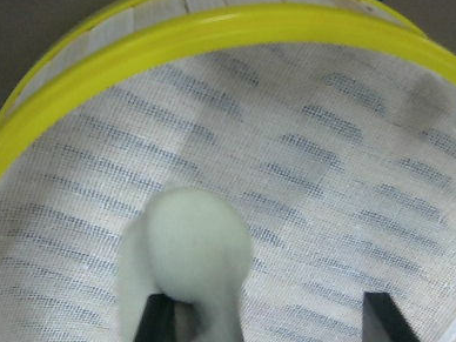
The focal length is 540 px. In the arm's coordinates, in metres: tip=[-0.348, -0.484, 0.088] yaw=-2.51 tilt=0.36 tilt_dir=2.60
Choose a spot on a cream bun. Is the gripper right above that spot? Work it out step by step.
Cream bun: pixel (196, 249)
Spot straight below the gripper: (232, 202)
Offset right in the picture ~ -0.020 m
Offset up in the picture ~ 0.026 m (as if seen from straight overhead; perspective puts the point's pixel below the landing spot)
Picture right, in the arm's axes = (cos(yaw), sin(yaw)) = (cos(-2.51), sin(-2.51)) = (-0.807, -0.590)
Picture up, in the arm's axes = (-sin(yaw), cos(yaw)) = (0.590, -0.807)
Move = offset right * picture right + offset up * picture up = -0.020 * (-0.807, -0.590) + 0.026 * (0.590, -0.807) = (0.031, -0.009) m
Goal = tip + move = (-0.348, -0.484) + (0.031, -0.009) = (-0.317, -0.493) m
Distance to move = sqrt(0.031**2 + (-0.009)**2) = 0.032 m
Lined up (within 0.02 m)? 0.032 >= 0.02, so no
